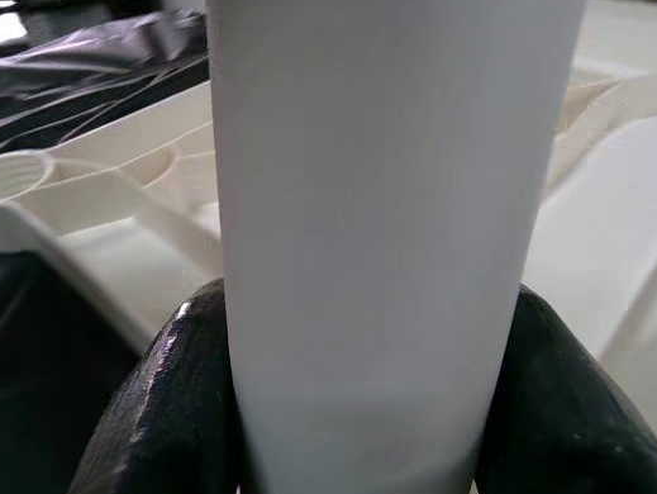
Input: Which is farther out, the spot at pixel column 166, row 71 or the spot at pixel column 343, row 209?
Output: the spot at pixel column 166, row 71
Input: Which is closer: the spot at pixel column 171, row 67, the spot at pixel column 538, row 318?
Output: the spot at pixel column 538, row 318
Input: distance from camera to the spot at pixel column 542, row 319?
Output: 6.9cm
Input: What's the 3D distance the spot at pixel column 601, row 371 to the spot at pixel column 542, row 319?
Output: 0.9cm
